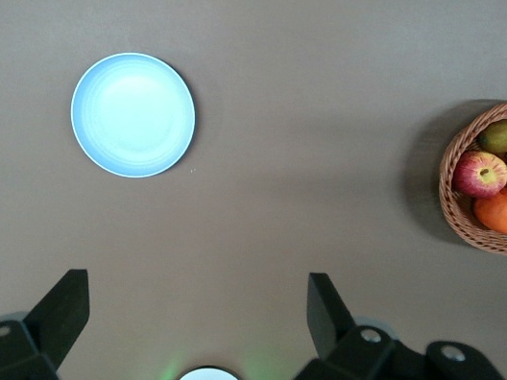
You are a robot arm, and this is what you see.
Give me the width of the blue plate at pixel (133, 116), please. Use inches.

7.9 in.

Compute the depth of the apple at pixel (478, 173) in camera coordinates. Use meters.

0.544 m.

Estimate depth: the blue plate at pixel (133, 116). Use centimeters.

61.1 cm.

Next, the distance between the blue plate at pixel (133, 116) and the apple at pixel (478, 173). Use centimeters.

53.5 cm.

